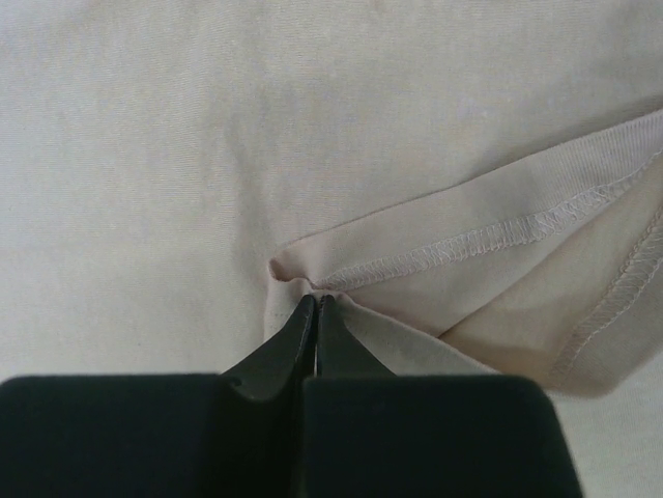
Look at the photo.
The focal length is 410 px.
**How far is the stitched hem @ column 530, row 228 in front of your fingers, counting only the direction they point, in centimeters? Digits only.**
0.9

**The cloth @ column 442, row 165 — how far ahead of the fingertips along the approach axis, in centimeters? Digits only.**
2.7

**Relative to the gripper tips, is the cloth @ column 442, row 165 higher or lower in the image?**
higher

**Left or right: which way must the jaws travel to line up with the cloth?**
right

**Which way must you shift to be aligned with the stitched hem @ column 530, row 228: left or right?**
right

